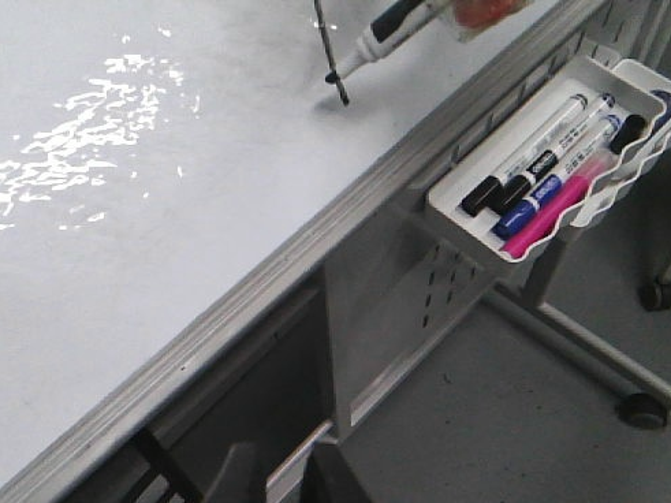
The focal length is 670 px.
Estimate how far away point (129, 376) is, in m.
0.29
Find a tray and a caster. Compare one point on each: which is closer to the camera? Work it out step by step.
Tray: pixel (588, 62), depth: about 54.1 cm
Caster: pixel (644, 412), depth: about 105.6 cm
Comparison: 54.1 < 105.6
Closer: tray
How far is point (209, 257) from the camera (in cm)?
29.7
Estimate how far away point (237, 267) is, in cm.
30.4
